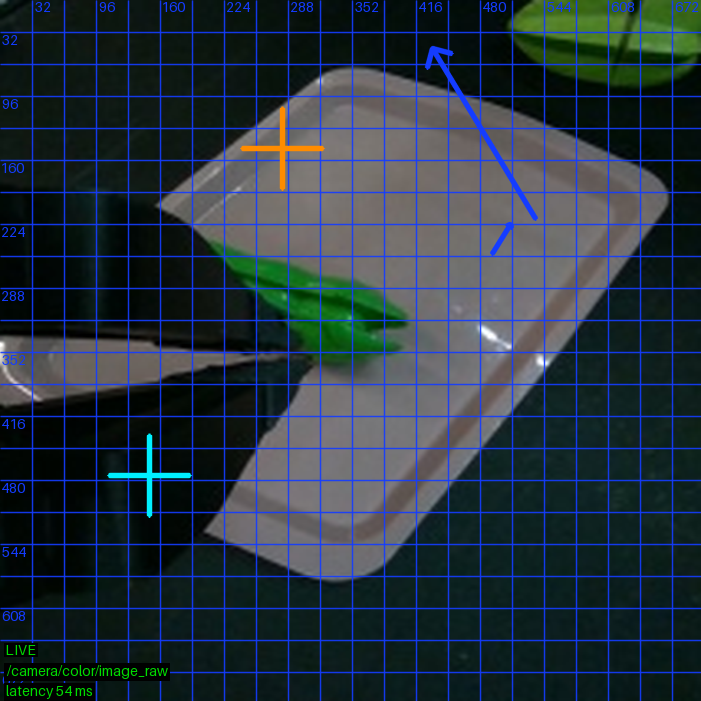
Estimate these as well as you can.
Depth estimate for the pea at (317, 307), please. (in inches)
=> 8.2 inches
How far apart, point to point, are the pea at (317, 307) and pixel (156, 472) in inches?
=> 5.3 inches
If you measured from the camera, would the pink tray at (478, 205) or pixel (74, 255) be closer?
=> pixel (74, 255)
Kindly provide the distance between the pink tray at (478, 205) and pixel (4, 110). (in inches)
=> 7.6 inches
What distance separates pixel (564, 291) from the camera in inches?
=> 9.5 inches
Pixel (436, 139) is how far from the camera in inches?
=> 10.7 inches
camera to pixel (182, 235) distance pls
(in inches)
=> 3.3 inches
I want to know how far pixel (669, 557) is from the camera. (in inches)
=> 8.0 inches
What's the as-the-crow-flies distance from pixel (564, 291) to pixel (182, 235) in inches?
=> 7.2 inches
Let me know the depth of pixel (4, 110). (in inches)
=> 10.5 inches
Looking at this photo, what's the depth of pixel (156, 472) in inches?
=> 3.1 inches
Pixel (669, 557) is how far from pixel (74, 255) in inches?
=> 8.0 inches
